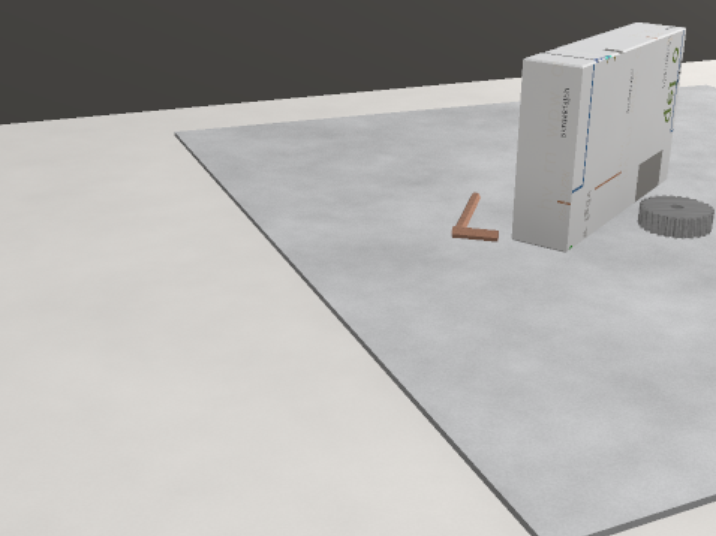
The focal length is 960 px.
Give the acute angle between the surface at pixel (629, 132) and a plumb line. 0 degrees.
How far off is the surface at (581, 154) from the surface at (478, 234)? 6.0cm.
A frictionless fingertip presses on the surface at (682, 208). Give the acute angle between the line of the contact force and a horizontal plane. 88 degrees.
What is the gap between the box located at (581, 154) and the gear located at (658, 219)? 1.0cm.
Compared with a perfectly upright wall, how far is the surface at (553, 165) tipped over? 0 degrees.
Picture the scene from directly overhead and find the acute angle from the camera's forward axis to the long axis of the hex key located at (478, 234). 15 degrees.
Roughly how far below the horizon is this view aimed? 23 degrees.
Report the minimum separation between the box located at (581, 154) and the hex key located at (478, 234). 0.6cm.
